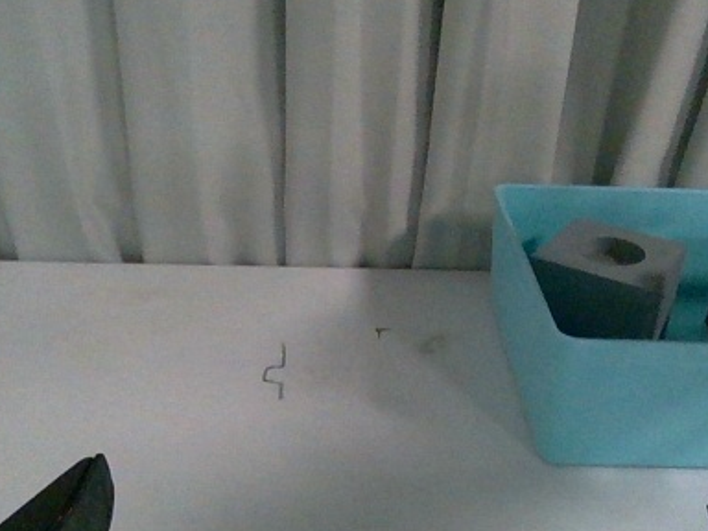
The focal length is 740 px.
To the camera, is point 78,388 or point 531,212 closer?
point 78,388

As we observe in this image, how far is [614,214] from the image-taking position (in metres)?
0.628

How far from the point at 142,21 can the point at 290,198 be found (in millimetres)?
186

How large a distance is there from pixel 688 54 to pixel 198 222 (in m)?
0.432

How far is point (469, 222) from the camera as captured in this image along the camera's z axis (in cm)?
66.7

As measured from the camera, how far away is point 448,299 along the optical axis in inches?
25.55

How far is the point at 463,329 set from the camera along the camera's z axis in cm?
60.8

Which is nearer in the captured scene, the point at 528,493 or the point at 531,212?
the point at 528,493

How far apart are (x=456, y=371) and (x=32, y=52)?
409mm

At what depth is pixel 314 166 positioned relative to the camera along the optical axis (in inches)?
24.82

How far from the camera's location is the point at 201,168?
2.072 ft

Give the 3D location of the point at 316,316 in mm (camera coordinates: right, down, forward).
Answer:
(-32, 43, 622)

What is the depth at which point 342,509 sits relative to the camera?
0.435 m

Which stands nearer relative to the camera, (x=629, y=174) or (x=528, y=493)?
(x=528, y=493)

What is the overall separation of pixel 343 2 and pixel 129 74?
0.178m

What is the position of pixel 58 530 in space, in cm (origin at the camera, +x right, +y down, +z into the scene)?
(-3.3, 3.0, 8.0)

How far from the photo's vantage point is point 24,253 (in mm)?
671
